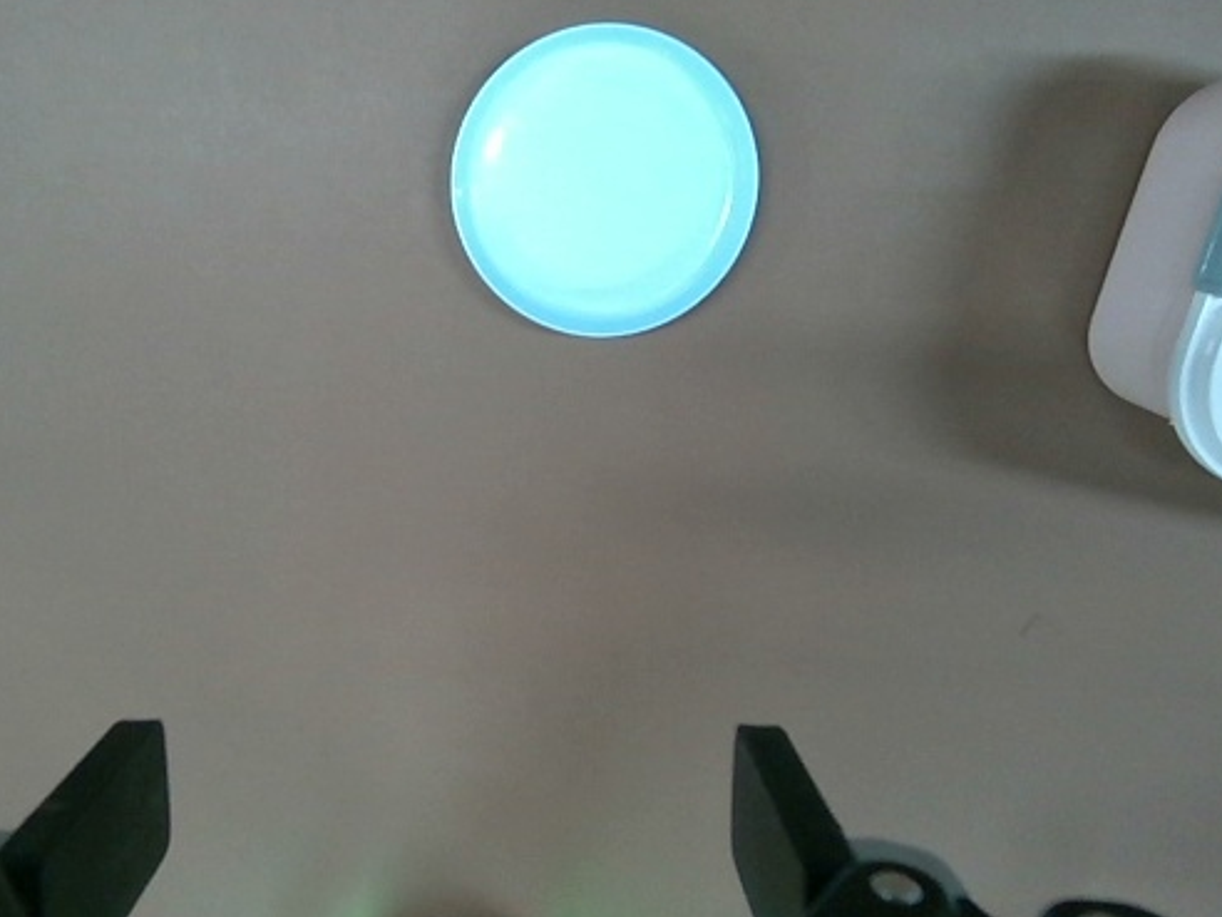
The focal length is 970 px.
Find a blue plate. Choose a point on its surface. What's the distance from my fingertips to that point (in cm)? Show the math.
Where the fingertips would meet: at (449, 780), depth ≈ 16.4 cm
Blue plate: at (604, 162), depth ≈ 59.3 cm
Forward = object depth - fingertip depth = 59.3 - 16.4 = 42.9 cm
Right of the fingertips ≈ 6.9 cm
Down from the fingertips ≈ -21.8 cm
Total distance = √(forward² + right² + down²) = √(42.9² + 6.9² + (-21.8)²) = 48.6 cm
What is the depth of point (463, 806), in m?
0.701
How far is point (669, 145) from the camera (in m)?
0.589
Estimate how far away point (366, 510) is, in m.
0.655
